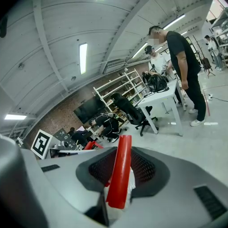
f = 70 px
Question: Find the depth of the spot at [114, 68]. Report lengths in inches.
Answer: 134.0 in from the camera.

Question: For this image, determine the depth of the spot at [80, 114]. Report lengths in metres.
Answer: Estimated at 2.843 m.

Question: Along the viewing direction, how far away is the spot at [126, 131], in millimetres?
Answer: Looks like 1897 mm.

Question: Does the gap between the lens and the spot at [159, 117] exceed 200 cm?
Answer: No.

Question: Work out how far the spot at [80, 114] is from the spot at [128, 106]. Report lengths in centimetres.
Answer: My estimate is 242.0 cm.

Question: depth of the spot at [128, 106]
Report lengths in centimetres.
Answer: 112.4 cm.

